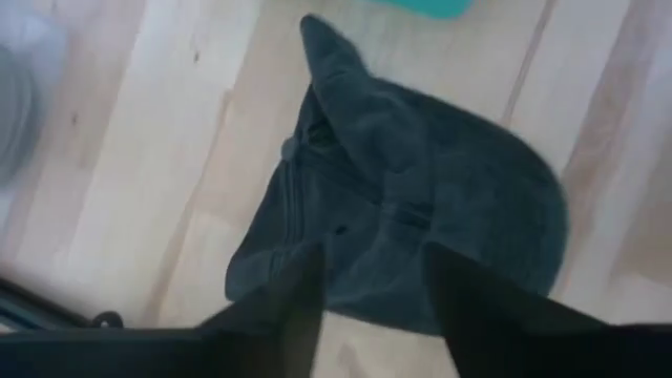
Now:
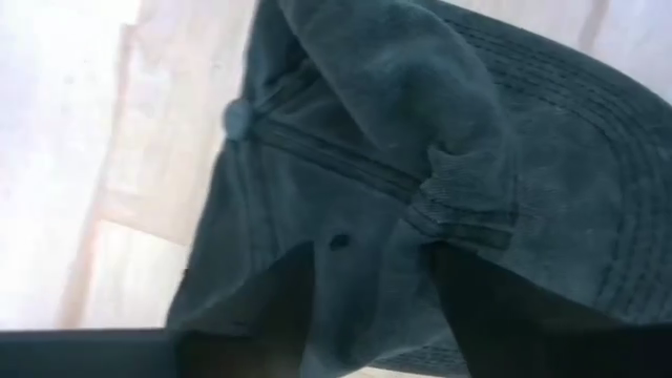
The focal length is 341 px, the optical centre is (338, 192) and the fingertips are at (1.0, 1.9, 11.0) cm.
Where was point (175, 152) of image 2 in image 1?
[247, 167]
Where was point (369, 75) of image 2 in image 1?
[355, 130]
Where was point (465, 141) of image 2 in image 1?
[403, 168]
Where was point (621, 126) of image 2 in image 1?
[501, 164]
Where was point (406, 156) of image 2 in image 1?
[376, 177]
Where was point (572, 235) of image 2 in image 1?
[467, 224]
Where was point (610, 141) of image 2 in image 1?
[493, 171]
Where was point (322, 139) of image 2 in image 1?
[338, 166]
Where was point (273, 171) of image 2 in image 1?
[308, 180]
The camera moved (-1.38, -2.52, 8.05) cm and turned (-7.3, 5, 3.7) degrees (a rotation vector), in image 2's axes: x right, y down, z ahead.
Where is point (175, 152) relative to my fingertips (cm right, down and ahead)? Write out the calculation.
Match in image 1: (247, 167)
Lens distortion: small
Without the rotation = (247, 167) rotated by (7.3, -5, -3.7) degrees = (209, 129)
Disparity in x = 209 - 175 = 34 px
Pixels from centre = 209 - 338 = -129 px
Depth = (focal length × move right - pixels from centre × move ahead) / disparity = (341 × (-1.38) - (-129) × 8.05) / 34 = (-470.58 - (-1038.45)) / 34 = 567.87 / 34 = 16.7 cm
Right of the camera = (x - centre x) × depth / focal length = (175 - 338) × 16.7 / 341 = -8.0 cm
Down from the camera = (y - centre y) × depth / focal length = (152 - 192) × 16.7 / 341 = -2.0 cm
Offset = (right, down, depth) - fingertips = (-8.0, -2.0, 16.7) - (1.0, 1.9, 11.0) = (-9.0, -3.9, 5.7) cm
Is that point where the fingertips would close? no
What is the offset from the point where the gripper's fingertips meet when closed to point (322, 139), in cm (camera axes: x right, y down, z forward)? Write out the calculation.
Match in image 1: (338, 166)
Lens distortion: small
Without the rotation = (338, 166) rotated by (7.3, -5, -3.7) degrees = (305, 122)
Disparity in x = 305 - 322 = -17 px
Pixels from centre = 305 - 338 = -33 px
Depth = (focal length × move right - pixels from centre × move ahead) / disparity = (341 × (-1.38) - (-33) × 8.05) / (-17) = (-470.58 - (-265.65)) / (-17) = -204.93 / (-17) = 12.1 cm
Right of the camera = (x - centre x) × depth / focal length = (322 - 338) × 12.1 / 341 = -0.6 cm
Down from the camera = (y - centre y) × depth / focal length = (139 - 192) × 12.1 / 341 = -1.9 cm
Offset = (right, down, depth) - fingertips = (-0.6, -1.9, 12.1) - (1.0, 1.9, 11.0) = (-1.6, -3.8, 1.1) cm
Is that point where the fingertips would close? no
